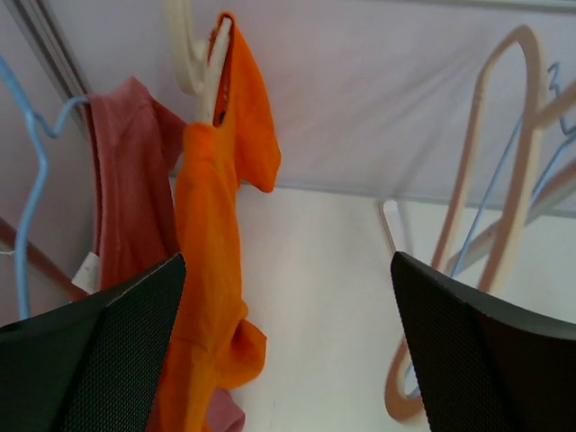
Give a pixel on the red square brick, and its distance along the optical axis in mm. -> no red square brick in view
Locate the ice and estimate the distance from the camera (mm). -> not in view
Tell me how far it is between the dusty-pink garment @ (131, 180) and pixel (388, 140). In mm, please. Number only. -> 427
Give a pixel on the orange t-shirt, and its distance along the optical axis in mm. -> (216, 270), 191 mm
